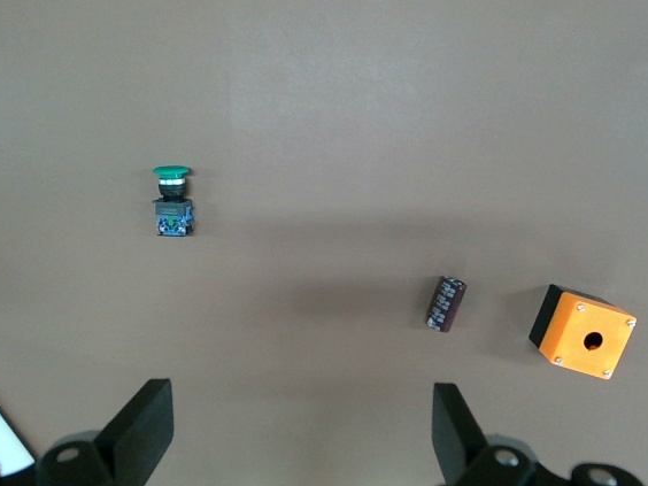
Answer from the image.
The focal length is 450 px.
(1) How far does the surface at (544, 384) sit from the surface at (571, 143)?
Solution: 30 centimetres.
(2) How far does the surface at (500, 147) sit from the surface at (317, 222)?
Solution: 23 centimetres.
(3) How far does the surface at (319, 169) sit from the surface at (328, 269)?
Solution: 12 centimetres.
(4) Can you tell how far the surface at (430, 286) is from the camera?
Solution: 54 centimetres.
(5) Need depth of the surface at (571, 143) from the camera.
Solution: 50 centimetres.
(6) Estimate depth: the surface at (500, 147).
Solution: 50 centimetres.
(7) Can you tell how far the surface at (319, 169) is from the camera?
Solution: 52 centimetres.
